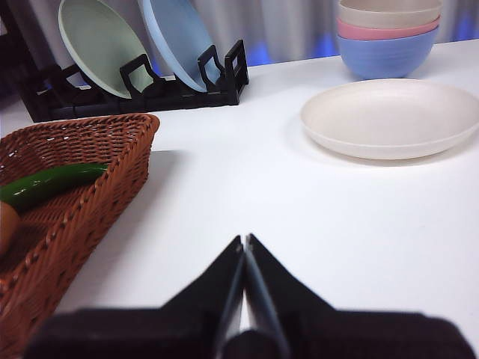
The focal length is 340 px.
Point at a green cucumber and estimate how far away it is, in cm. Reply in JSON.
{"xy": [49, 185], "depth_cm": 35.3}
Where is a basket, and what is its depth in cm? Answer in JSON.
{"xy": [97, 194], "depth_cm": 27.0}
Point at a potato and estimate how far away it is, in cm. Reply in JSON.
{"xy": [5, 227], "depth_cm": 27.3}
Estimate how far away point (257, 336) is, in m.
0.10
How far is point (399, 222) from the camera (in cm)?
27.9
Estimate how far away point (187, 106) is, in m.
0.59
